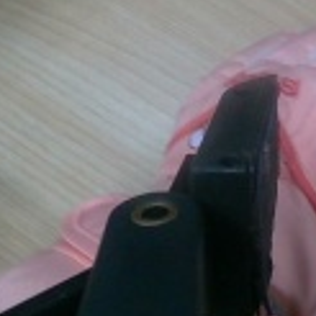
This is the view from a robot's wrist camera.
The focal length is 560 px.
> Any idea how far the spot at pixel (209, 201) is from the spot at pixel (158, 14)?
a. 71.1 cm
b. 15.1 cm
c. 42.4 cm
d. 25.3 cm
d. 25.3 cm
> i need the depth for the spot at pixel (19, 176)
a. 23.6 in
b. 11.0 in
b. 11.0 in
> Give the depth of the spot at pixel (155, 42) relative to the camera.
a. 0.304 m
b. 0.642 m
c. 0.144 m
a. 0.304 m
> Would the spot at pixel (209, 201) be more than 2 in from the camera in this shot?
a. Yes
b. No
a. Yes
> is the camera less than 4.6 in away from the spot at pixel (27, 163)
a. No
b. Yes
a. No
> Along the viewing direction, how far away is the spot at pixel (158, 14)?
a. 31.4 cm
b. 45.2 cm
a. 31.4 cm
